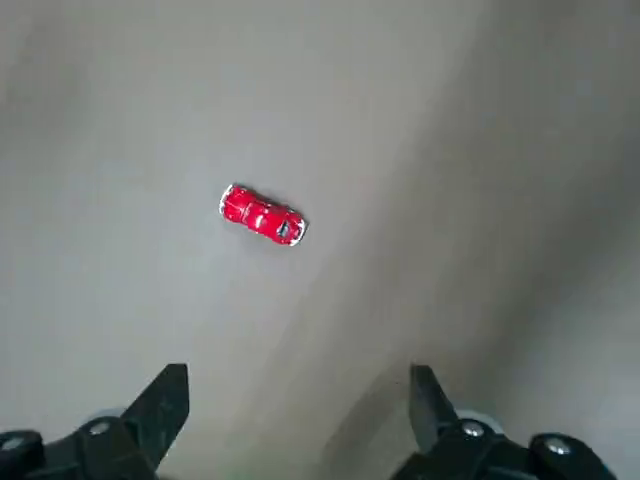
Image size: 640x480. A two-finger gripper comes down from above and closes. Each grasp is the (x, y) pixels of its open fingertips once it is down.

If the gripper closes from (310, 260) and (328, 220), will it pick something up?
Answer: No

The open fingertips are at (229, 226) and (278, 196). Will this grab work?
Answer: Yes

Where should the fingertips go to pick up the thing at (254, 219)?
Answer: [[254, 235], [272, 194]]

